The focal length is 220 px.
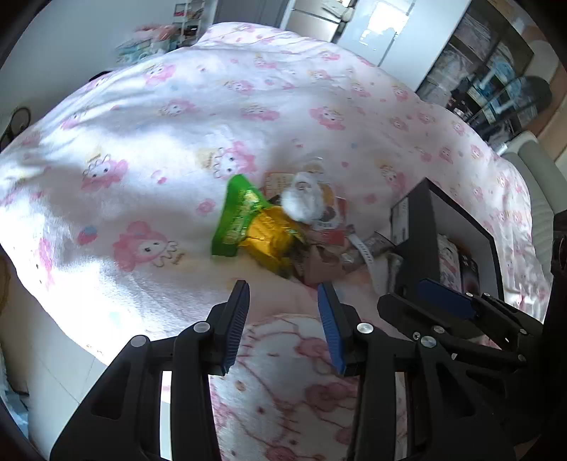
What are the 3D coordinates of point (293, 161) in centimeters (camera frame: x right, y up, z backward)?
(1.9, 12.4, -37.4)

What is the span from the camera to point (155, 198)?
26.0cm

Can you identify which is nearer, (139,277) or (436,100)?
(139,277)

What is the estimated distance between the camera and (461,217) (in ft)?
1.16

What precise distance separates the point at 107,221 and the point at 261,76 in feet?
1.84

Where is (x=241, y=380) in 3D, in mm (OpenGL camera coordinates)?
(-30, -107, -128)

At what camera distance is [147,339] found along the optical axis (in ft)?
0.22

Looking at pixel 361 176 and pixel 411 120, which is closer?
pixel 361 176

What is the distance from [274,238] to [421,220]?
24.3cm

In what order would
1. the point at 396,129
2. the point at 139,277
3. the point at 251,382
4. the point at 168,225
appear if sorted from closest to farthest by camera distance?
the point at 251,382 → the point at 139,277 → the point at 168,225 → the point at 396,129

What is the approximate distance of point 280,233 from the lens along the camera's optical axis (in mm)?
262

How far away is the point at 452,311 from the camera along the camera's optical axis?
12.1cm

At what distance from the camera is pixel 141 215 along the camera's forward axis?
0.24 metres

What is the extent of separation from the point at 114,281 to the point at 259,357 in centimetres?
15.5

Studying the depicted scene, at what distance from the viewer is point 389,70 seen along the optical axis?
4.280 ft

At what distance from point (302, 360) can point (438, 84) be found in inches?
86.74

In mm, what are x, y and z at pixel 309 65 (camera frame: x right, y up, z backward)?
(101, 616, -629)

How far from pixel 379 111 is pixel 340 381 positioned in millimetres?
822

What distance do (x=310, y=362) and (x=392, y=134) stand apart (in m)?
0.71

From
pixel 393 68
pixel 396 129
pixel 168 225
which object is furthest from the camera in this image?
pixel 393 68

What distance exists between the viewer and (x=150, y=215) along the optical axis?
0.25m

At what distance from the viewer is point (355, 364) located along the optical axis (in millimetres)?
64

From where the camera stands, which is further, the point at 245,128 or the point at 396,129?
the point at 396,129
